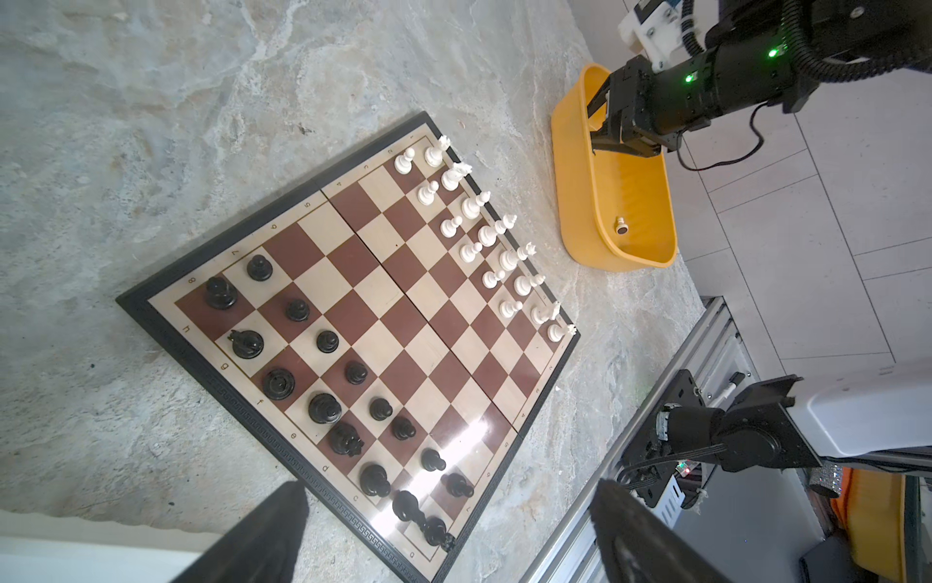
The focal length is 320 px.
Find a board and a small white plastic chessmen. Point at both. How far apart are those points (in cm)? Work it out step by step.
Board: at (464, 367), depth ~ 30.2 cm
Small white plastic chessmen: at (435, 152), depth ~ 31.4 cm
Difference across the image ~ 19.4 cm
Depth difference = 31.4 - 30.2 = 1.2 cm
Total distance = sqrt(difference across the image**2 + depth difference**2) = sqrt(19.4**2 + 1.2**2) = 19.4 cm
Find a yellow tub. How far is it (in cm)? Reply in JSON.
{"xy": [609, 185], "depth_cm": 49.9}
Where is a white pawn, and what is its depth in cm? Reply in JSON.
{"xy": [403, 162], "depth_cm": 30.2}
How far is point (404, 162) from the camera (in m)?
0.302
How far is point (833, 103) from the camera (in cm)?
43.4
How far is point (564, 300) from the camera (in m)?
0.409
